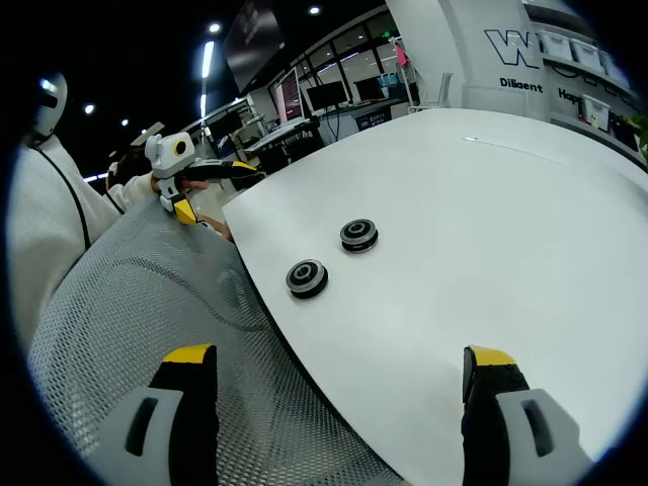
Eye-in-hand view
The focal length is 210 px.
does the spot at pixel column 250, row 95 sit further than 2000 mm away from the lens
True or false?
True.

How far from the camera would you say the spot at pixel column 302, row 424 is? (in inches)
5 in.

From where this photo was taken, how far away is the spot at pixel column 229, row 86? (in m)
3.47 m.

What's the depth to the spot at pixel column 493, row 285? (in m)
0.19 m.

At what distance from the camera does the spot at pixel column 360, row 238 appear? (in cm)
30 cm.

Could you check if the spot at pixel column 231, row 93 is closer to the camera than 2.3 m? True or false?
False.

